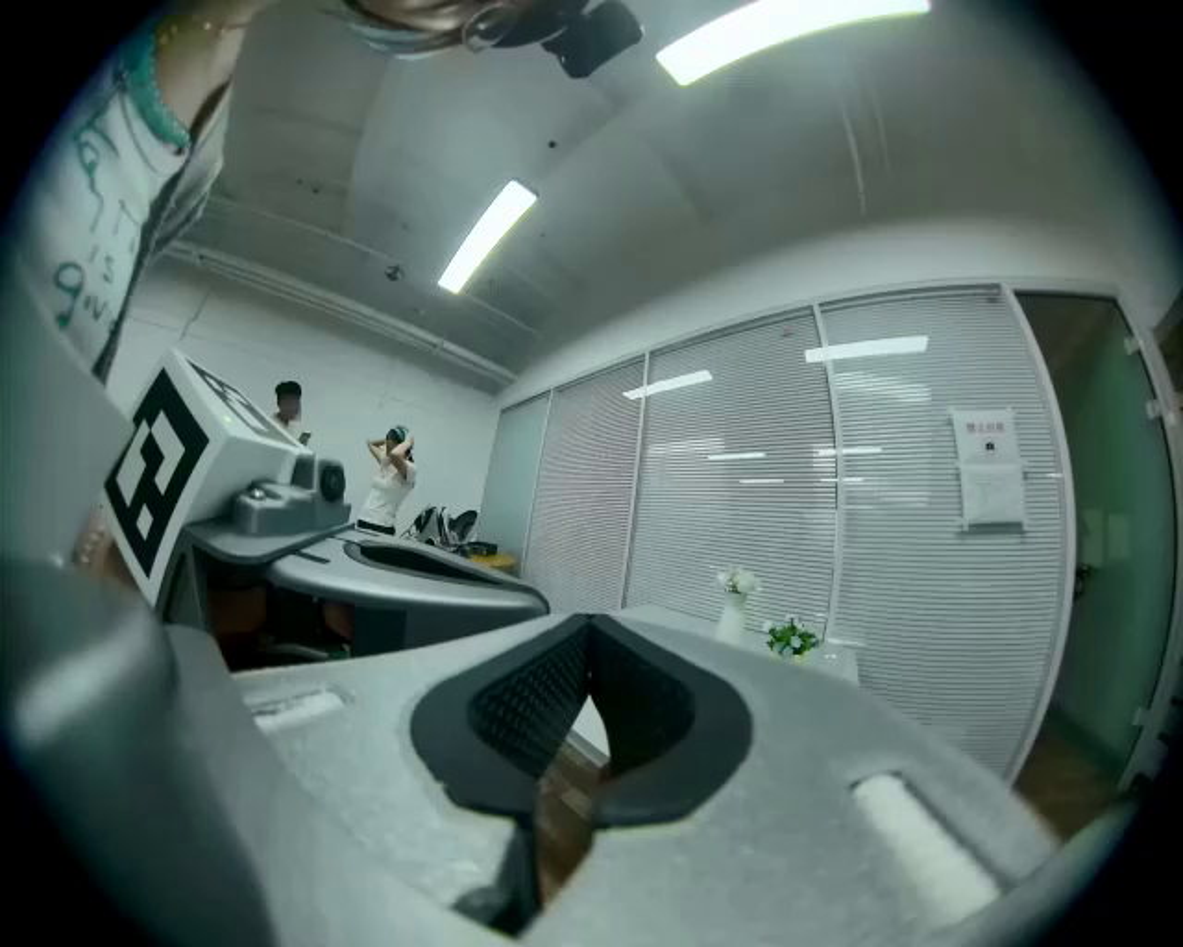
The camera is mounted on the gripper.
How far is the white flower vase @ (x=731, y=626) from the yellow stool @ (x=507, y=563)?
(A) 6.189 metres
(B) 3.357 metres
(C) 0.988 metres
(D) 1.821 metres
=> (D) 1.821 metres
